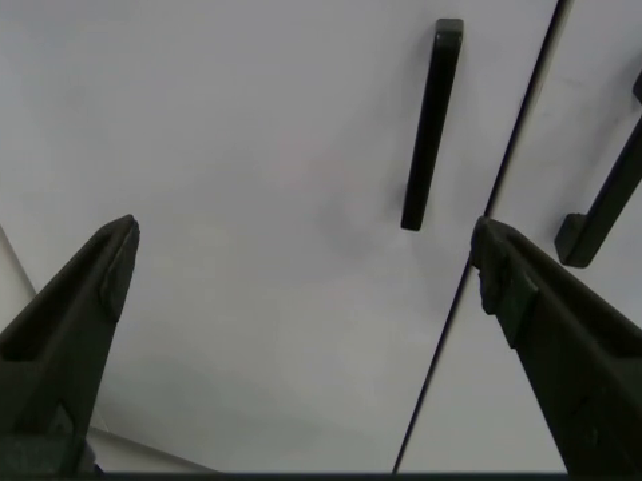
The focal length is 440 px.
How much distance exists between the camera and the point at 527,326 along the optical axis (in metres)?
0.102

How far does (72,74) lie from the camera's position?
0.257 m

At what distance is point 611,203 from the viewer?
7.89 inches

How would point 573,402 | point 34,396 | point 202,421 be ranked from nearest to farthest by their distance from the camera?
point 34,396 → point 573,402 → point 202,421

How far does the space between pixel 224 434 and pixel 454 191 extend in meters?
0.413

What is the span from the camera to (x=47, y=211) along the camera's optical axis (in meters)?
0.344

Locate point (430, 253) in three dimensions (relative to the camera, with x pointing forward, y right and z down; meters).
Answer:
(0.275, 0.065, 0.008)

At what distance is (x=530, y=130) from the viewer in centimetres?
21.5

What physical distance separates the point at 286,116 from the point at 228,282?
0.500ft

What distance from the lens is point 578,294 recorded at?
0.309 ft

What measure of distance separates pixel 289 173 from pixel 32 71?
17.9 centimetres

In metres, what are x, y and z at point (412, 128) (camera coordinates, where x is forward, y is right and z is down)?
(0.230, 0.046, -0.057)

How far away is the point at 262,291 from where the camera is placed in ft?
1.109

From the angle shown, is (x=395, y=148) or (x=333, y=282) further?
(x=333, y=282)

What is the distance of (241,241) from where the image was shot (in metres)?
0.310

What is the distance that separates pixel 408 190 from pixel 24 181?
299 millimetres

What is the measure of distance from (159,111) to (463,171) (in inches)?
7.08

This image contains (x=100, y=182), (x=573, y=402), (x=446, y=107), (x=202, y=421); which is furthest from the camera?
(x=202, y=421)

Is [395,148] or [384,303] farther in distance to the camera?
[384,303]

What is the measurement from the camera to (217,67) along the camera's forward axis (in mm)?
235

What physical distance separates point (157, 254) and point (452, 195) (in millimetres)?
229

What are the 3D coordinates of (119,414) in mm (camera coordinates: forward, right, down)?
(566, -274, 237)
